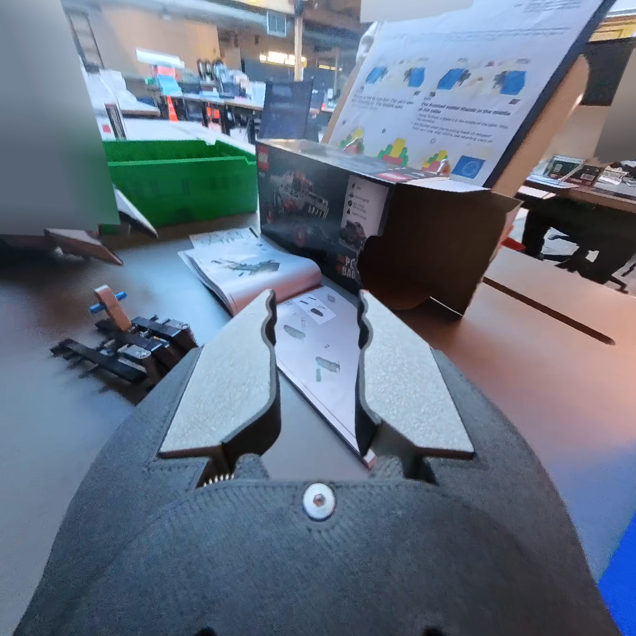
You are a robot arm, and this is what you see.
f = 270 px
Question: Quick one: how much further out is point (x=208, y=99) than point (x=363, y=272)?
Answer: 136.3 in

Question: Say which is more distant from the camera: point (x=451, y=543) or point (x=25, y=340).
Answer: point (x=25, y=340)

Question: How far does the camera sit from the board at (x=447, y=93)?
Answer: 14.1 in

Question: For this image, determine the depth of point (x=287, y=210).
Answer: 15.6 in

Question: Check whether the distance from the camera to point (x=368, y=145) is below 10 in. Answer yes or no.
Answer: no

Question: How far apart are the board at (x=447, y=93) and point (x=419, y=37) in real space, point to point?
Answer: 4.5 in

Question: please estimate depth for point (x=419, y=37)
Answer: 15.3 in

